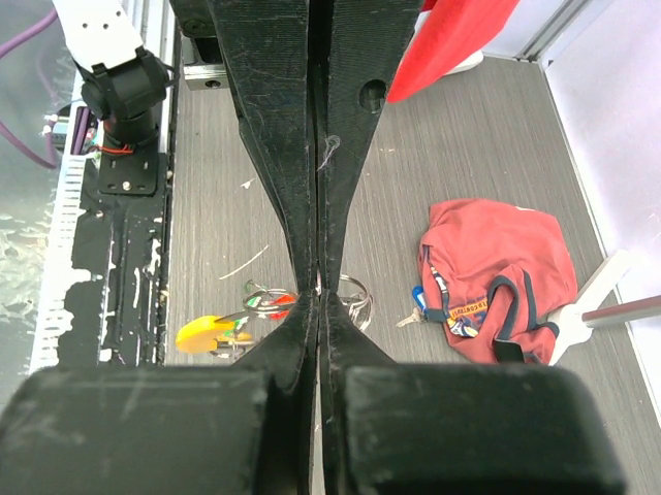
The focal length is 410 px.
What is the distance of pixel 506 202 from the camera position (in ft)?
2.228

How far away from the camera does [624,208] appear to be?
0.680 meters

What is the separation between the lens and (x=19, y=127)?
523 millimetres

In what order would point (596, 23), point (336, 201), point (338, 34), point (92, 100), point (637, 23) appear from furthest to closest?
point (596, 23) > point (637, 23) > point (92, 100) > point (336, 201) > point (338, 34)

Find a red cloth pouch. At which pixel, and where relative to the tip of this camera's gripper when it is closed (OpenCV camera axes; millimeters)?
[498, 270], offset (251, 9, 430)

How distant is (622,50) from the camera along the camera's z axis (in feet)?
2.242

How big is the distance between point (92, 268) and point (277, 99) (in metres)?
0.469

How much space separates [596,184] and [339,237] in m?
0.774

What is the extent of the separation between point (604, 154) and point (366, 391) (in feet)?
2.822

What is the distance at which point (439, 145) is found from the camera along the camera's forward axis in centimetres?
68.8

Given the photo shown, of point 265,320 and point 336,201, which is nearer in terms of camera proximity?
point 336,201

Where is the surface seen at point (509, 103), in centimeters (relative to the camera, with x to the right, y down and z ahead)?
(35.4, -28.5, 77.1)

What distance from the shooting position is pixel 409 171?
2.142ft

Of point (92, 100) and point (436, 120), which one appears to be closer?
point (92, 100)

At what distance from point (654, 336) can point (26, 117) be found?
96.9 centimetres

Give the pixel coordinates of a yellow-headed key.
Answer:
(200,333)

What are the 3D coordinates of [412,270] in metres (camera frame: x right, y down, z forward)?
(0.127, 0.027, 0.590)

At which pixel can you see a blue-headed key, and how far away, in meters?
(418, 300), 0.570 meters

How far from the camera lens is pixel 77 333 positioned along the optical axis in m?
0.457

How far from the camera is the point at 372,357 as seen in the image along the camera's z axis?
0.085 m
